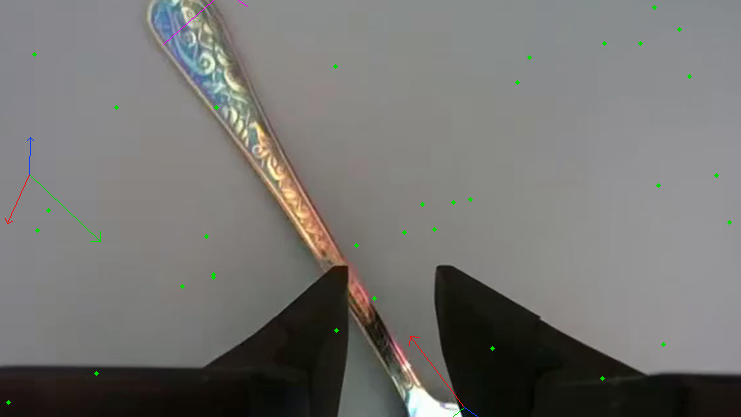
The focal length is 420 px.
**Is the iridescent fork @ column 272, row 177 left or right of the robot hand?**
left

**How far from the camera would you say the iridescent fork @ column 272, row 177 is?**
roughly 116 millimeters

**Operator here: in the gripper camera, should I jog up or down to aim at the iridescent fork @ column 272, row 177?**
up

